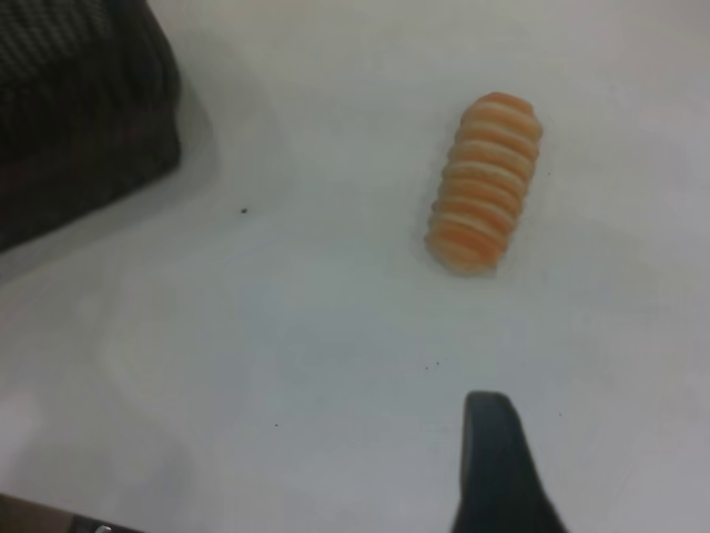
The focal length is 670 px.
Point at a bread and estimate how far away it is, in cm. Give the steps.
Position in the image: (487, 184)
Edges: (456, 273), (512, 95)
Apparent size = √((512 − 456)² + (273 − 95)²) = 187 px
Real size ≈ 14.7 cm
Depth = focal length × real size ÷ apparent size = 670 × 14.7 ÷ 187 = 52.7 cm
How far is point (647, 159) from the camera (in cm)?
52.6
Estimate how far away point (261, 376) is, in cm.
48.5
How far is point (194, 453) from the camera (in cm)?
46.8
